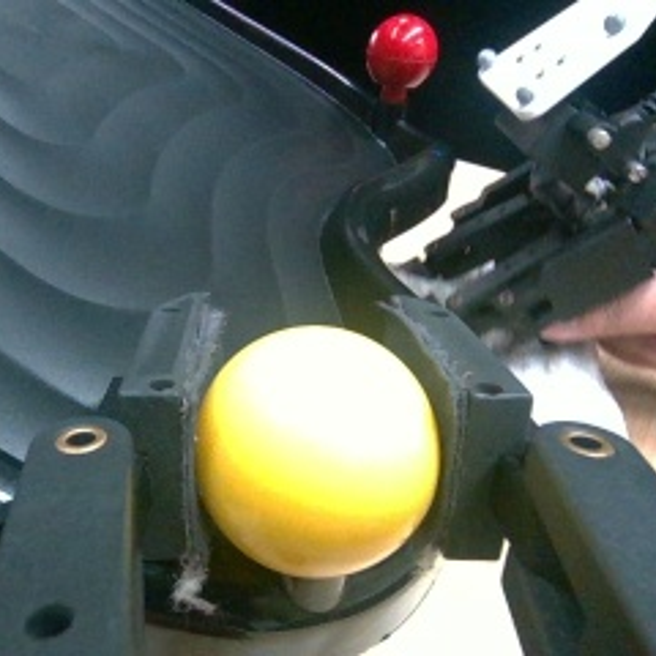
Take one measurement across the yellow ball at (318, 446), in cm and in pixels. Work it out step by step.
Physical span ≈ 3.6 cm
Endpoints: (318, 326), (318, 578)
Apparent span = 578 - 326 = 252 px
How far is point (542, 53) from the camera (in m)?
0.205
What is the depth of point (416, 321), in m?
0.097
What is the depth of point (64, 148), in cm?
20.0
